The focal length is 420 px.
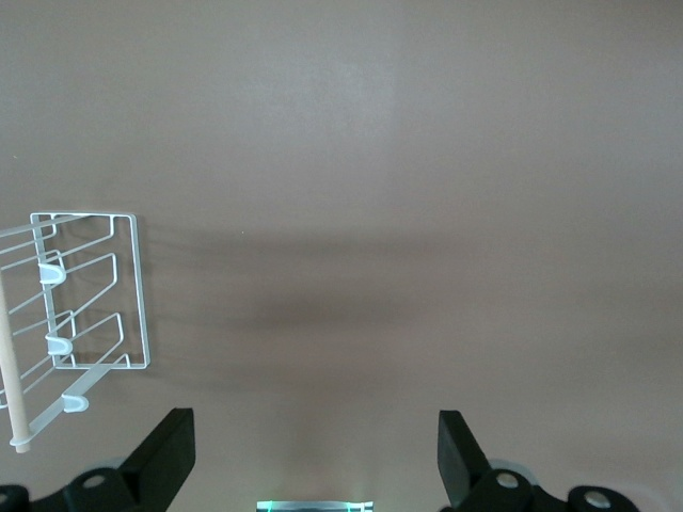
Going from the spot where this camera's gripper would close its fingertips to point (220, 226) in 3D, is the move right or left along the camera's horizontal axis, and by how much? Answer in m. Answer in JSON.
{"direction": "left", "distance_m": 0.161}

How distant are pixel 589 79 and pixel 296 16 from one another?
0.387 m

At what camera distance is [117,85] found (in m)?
0.520

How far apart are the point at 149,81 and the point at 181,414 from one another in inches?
19.77

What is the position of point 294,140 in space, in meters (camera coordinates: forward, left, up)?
(0.543, 0.067, 0.158)

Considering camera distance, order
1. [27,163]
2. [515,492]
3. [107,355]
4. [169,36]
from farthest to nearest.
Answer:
1. [107,355]
2. [27,163]
3. [169,36]
4. [515,492]

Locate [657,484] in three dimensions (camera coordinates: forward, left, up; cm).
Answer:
(70.5, -53.6, -38.4)

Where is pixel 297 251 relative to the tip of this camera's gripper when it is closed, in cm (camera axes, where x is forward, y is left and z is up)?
(41.7, 5.6, 7.5)

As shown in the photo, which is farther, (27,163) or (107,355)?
(107,355)

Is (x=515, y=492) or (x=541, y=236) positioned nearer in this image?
(x=515, y=492)

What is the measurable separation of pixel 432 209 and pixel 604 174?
24.3 centimetres

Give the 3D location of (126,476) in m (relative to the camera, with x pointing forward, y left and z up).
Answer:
(0.112, 0.060, -0.059)

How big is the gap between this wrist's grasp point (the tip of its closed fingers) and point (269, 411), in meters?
0.521

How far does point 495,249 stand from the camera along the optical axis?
1.935 feet

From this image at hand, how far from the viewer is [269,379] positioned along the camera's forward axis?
0.630m

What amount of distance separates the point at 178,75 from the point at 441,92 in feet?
1.102

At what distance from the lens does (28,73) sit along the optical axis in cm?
51.3

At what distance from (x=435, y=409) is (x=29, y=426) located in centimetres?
53.3

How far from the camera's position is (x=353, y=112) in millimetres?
537

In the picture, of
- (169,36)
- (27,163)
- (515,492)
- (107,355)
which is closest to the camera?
(515,492)

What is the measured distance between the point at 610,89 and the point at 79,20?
2.224 feet

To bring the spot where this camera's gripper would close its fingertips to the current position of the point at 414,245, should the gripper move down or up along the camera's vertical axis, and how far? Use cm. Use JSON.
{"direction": "up", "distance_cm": 8.3}

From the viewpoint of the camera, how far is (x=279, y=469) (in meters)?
0.672

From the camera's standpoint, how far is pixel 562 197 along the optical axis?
0.574 m

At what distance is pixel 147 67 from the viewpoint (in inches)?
20.29

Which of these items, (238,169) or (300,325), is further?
(300,325)

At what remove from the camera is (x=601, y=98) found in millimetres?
542
